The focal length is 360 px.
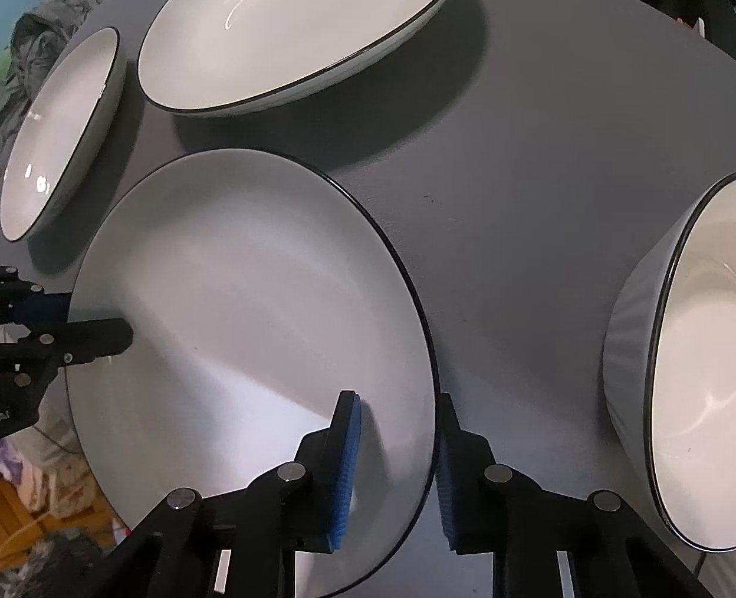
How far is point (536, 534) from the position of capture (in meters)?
0.050

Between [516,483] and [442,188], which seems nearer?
[516,483]

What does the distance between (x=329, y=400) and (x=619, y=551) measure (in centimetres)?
9.9

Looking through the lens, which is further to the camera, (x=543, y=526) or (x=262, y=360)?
(x=262, y=360)

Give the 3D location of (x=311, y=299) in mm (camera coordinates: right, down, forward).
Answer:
(-19, 0, 122)

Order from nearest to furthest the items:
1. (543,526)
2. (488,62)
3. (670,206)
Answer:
(543,526)
(670,206)
(488,62)

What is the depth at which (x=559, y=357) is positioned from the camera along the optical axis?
115 millimetres

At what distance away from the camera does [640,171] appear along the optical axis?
0.357ft

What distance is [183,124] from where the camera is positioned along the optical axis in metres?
0.160

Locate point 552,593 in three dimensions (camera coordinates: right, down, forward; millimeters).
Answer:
(28, 46, 37)

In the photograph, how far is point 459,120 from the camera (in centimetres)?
12.7

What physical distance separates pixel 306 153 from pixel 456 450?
12.3 cm

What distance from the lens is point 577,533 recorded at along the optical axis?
0.166ft

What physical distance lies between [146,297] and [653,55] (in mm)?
270

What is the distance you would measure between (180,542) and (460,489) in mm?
57

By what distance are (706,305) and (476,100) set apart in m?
0.129

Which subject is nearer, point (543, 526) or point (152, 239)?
point (543, 526)

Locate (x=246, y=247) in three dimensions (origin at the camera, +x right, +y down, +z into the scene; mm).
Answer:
(-44, -18, 125)

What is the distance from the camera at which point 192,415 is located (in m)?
0.138

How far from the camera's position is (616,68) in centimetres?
11.4

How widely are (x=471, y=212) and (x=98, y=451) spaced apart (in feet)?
0.661

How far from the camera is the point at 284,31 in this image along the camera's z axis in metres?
0.140

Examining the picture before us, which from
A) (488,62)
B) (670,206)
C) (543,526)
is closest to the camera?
(543,526)
